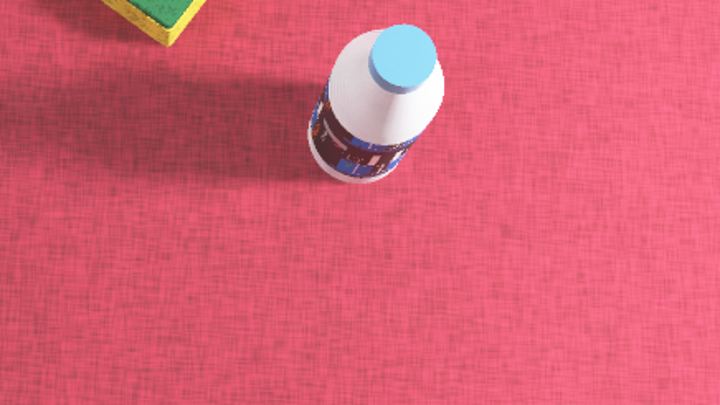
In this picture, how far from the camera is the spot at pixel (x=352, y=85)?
74.3 centimeters
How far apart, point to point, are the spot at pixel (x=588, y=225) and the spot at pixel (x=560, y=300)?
4.5 centimeters
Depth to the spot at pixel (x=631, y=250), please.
87.4 centimeters
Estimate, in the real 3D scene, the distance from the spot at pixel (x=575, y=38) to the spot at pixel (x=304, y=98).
16.1 centimeters
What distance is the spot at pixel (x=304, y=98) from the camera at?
86.5 centimeters
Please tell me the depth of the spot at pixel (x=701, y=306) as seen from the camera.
87.3 centimeters
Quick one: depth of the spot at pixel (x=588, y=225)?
87.4 centimeters
